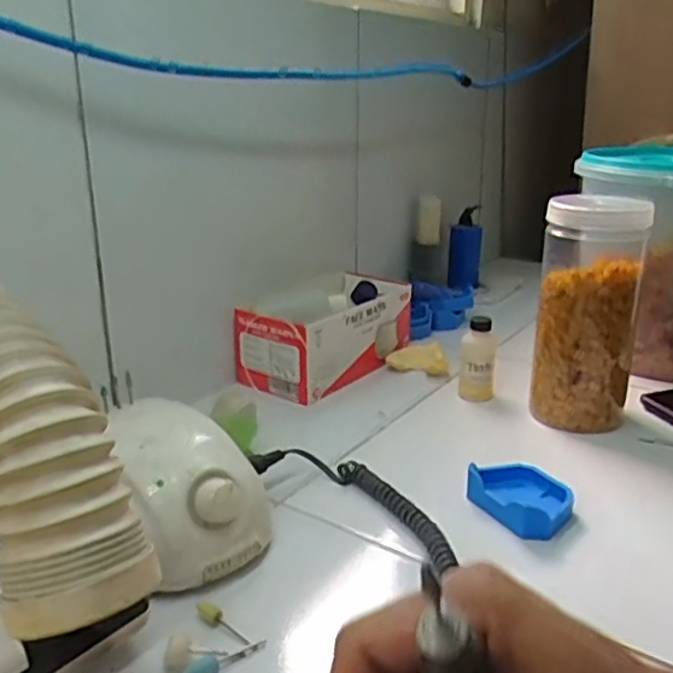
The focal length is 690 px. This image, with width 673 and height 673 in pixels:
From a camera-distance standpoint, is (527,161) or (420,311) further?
(527,161)

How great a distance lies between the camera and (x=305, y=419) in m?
0.682

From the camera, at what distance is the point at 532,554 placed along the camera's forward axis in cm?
49.2

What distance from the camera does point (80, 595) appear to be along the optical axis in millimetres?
261

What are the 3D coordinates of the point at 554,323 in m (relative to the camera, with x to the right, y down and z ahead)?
(0.200, -0.012, 0.634)

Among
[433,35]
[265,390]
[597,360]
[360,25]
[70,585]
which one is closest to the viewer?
[70,585]

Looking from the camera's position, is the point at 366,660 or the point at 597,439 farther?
the point at 597,439

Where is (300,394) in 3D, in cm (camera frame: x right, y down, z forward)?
(-3.7, 6.0, 71.3)

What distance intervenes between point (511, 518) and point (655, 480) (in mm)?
147

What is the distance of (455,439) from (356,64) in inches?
19.84

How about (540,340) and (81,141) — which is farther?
(540,340)

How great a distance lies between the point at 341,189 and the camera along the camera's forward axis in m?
0.920

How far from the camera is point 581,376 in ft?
2.174

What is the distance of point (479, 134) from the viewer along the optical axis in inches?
42.70

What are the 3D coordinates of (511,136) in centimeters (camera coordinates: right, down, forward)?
(29.5, -33.6, 116.3)

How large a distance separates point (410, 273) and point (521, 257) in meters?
0.370

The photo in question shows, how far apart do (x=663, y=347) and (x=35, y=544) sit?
0.692m

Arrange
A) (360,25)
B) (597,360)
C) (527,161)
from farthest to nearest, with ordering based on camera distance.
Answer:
(527,161)
(360,25)
(597,360)

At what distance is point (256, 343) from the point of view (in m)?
0.731

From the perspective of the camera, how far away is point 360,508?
539 mm

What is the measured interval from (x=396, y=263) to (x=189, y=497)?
686 millimetres

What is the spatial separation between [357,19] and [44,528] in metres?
0.753

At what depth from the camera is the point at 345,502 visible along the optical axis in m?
0.546
